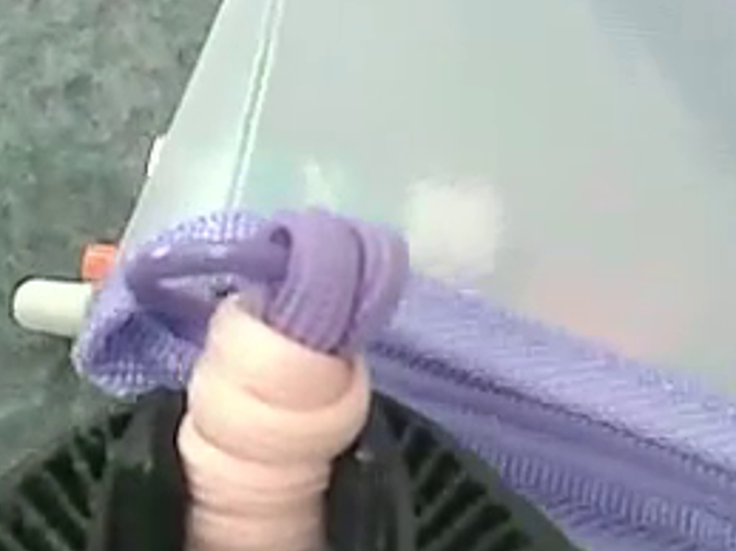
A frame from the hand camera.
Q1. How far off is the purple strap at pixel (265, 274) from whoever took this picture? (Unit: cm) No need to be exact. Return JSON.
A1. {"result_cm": 13}

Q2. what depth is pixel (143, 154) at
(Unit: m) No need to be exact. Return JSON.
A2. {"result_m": 0.30}

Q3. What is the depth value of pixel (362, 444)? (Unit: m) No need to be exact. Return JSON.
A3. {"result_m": 0.12}

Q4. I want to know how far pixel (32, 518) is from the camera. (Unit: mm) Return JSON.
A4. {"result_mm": 107}

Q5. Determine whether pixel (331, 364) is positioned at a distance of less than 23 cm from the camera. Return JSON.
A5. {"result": true}

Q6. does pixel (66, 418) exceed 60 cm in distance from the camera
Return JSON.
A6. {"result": false}

